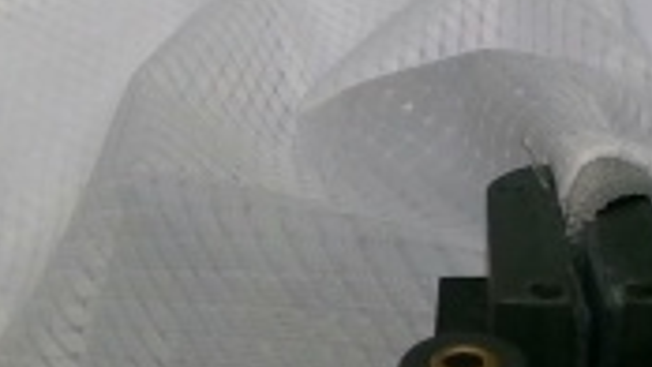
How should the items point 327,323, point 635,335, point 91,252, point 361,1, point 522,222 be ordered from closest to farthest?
point 635,335, point 522,222, point 327,323, point 91,252, point 361,1

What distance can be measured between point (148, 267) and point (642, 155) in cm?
14.9

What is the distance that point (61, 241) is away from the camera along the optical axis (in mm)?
249

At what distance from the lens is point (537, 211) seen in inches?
3.81

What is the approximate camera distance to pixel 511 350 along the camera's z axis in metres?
0.07

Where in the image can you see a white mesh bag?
[245,170]

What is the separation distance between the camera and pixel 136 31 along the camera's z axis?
1.008ft

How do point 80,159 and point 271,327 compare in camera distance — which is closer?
point 271,327

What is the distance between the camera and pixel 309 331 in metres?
0.20

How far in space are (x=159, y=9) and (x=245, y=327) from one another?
0.15 meters

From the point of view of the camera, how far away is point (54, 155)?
0.27 metres

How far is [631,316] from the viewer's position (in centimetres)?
7.3

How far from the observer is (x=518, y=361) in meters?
0.07

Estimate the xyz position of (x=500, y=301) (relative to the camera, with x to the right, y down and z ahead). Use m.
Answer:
(0.017, 0.012, 0.079)

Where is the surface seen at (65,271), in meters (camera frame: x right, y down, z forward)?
(-0.069, 0.024, 0.239)

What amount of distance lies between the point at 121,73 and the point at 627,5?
0.610 feet

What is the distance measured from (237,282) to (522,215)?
12.6 centimetres

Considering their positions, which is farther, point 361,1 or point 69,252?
point 361,1
